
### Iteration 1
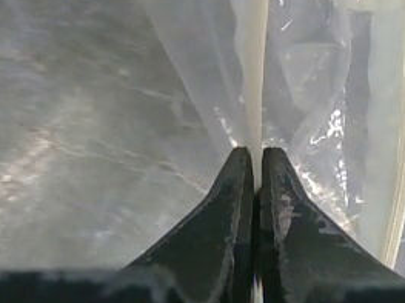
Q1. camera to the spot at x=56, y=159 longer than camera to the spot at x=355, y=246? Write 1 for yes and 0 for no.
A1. 1

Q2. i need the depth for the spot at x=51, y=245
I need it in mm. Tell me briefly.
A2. 249 mm or so.


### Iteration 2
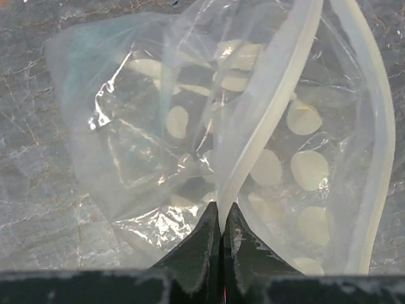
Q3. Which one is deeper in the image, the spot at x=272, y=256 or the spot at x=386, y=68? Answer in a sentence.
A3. I'd go with the spot at x=386, y=68.

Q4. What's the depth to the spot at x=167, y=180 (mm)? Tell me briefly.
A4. Roughly 310 mm from the viewpoint.

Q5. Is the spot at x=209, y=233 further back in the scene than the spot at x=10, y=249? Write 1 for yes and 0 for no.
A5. 0

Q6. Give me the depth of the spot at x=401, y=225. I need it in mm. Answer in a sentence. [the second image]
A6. I'd say 335 mm.

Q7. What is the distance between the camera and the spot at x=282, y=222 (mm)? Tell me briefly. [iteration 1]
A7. Close to 96 mm.

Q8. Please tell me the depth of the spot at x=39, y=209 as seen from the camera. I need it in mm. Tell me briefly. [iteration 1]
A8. Looks like 241 mm.

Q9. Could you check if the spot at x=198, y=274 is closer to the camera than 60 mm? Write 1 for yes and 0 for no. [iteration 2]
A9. 0

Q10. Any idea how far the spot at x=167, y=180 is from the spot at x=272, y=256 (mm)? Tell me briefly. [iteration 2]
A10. roughly 230 mm

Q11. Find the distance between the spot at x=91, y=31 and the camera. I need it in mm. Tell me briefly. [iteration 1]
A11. About 221 mm.

